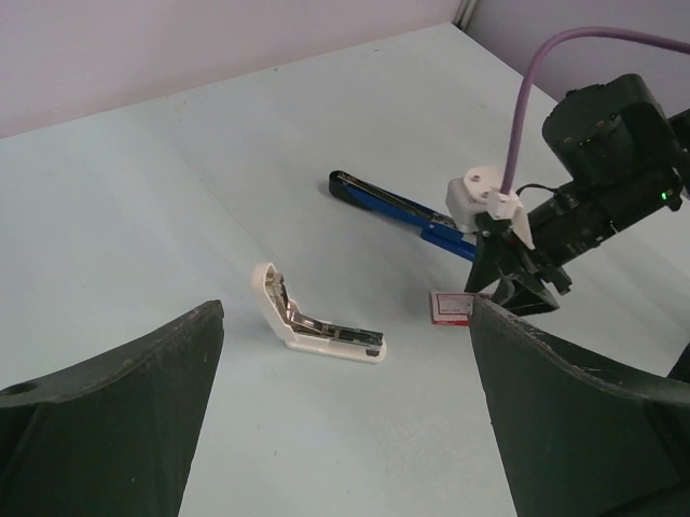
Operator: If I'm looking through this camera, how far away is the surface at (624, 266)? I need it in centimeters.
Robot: 59.9cm
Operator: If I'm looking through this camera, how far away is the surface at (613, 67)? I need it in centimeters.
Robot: 76.3cm
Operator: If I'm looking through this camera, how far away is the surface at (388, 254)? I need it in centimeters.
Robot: 52.0cm
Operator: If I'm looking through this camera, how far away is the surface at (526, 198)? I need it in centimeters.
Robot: 63.9cm
